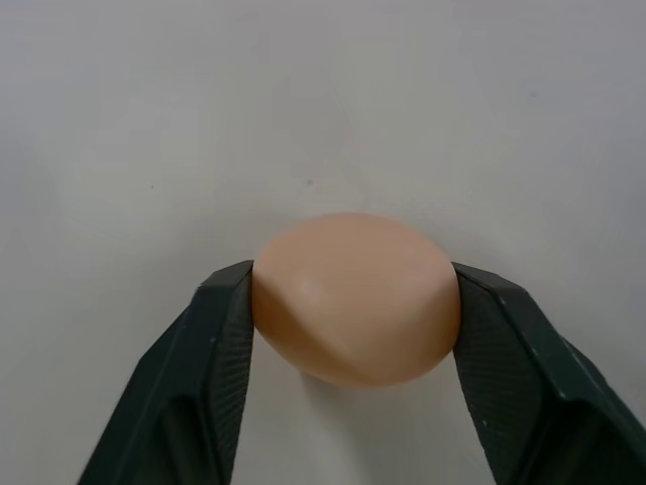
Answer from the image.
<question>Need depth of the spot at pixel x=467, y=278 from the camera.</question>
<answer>About 8.4 cm from the camera.</answer>
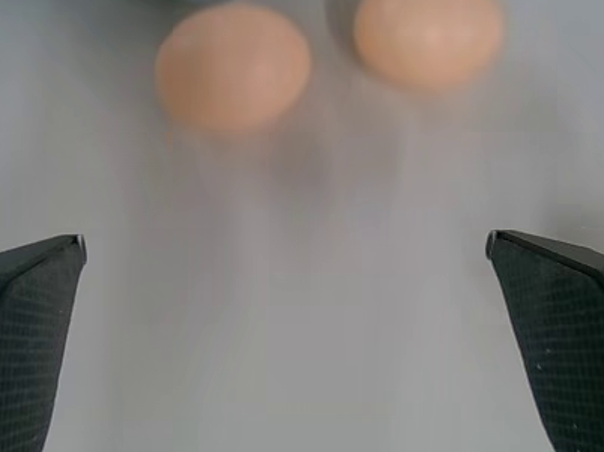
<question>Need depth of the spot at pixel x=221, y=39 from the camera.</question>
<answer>About 17.8 cm from the camera.</answer>
